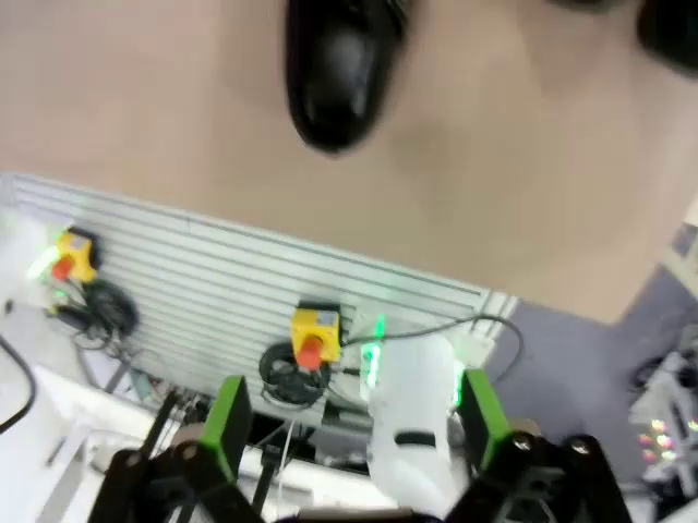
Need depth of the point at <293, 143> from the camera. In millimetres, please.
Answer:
350 millimetres
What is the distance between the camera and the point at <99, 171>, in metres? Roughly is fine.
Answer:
0.40 metres
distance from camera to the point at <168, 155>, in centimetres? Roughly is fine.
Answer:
38 centimetres
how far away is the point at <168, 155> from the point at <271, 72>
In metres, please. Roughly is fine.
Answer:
0.15 metres
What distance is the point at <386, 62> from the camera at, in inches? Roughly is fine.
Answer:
9 inches
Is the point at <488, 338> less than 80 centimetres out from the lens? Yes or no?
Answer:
yes
